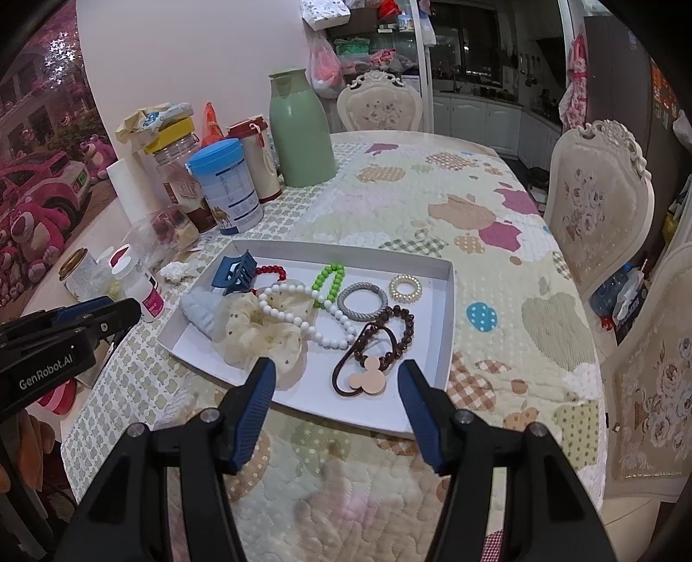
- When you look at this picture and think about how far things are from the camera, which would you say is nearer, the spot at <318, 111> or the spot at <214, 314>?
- The spot at <214, 314>.
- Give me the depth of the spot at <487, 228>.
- 38 centimetres.
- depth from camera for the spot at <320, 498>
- 18 centimetres.
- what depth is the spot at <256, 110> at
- 79 centimetres.
